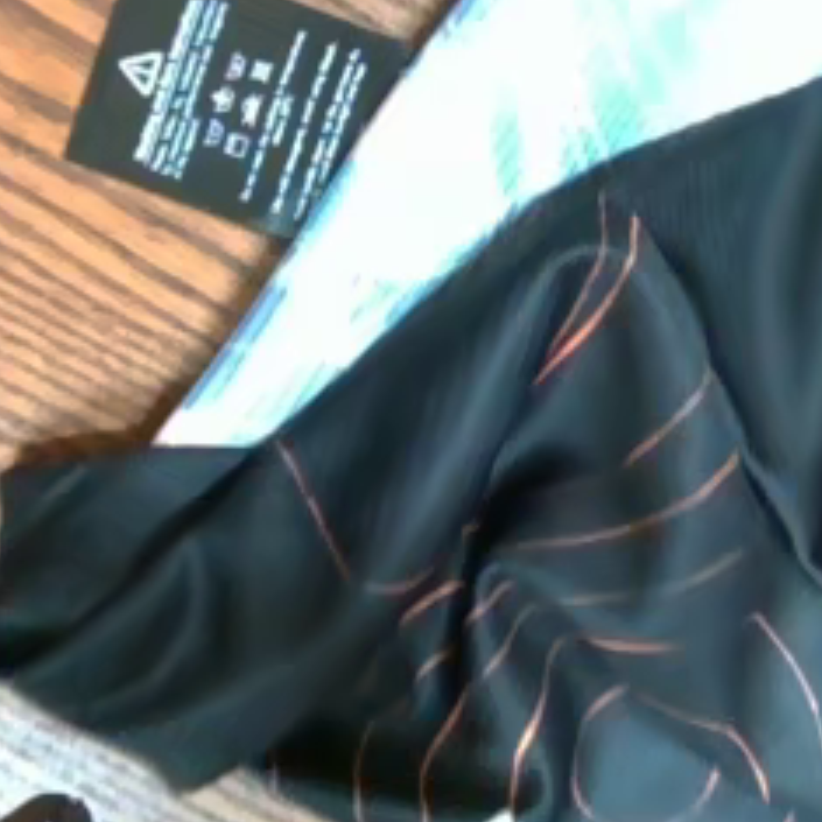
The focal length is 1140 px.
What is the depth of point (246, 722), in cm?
16.5
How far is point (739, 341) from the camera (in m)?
0.17
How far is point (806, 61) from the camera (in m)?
0.16
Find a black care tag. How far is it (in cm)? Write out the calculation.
Location: (239, 85)
Edge pixels: (98, 50), (351, 143)
Apparent span = sqrt((351 - 98)**2 + (143 - 50)**2) = 270 px
Physical span ~ 3.6 cm
Depth = focal length * physical span / apparent span = 1140 * 3.6 / 270 = 15.2 cm
